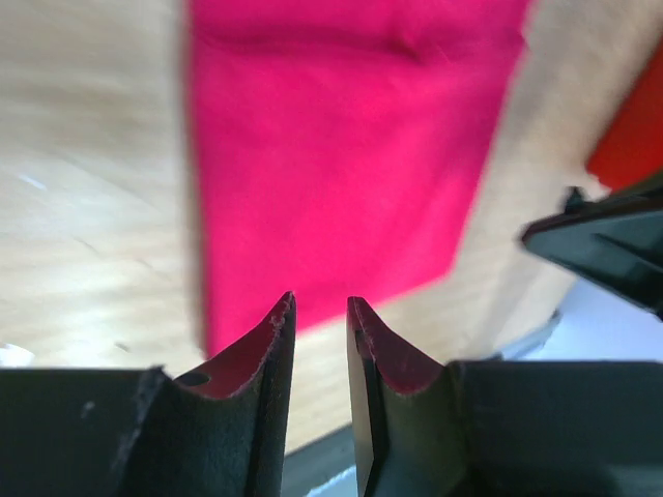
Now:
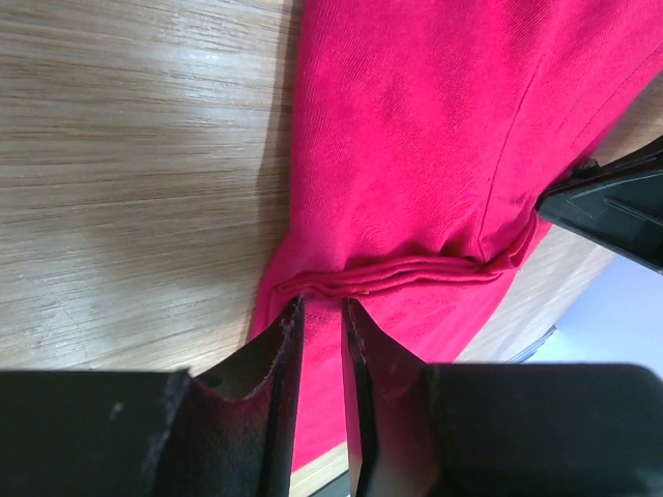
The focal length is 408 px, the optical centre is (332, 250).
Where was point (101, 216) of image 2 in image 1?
out of view
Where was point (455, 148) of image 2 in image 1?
out of view
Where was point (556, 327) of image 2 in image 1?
[561, 317]
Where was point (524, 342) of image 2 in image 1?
[521, 322]
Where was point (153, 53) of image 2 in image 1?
out of view
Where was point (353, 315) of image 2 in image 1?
on the gripper
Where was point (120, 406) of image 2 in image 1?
on the gripper
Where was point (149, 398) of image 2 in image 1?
on the gripper
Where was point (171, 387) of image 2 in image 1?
on the gripper
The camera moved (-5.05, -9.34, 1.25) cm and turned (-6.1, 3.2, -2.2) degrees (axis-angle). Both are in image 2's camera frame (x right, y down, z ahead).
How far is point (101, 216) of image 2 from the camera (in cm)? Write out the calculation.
Same point in image 1: out of view, so can't triangulate
Depth by eye ≈ 8.7 cm
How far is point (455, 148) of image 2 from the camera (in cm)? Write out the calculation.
Same point in image 1: out of view, so can't triangulate
Depth by eye ≈ 14.6 cm
